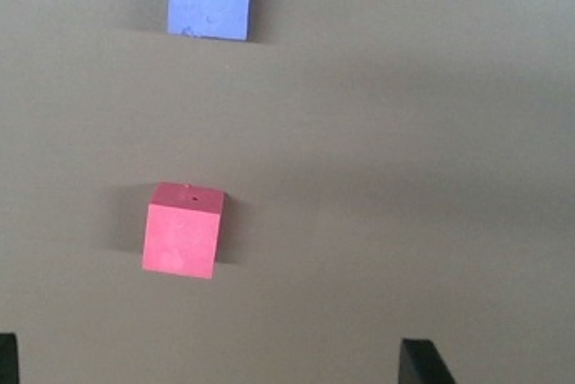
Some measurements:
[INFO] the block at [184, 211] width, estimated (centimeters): 5.8
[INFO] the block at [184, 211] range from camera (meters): 0.537
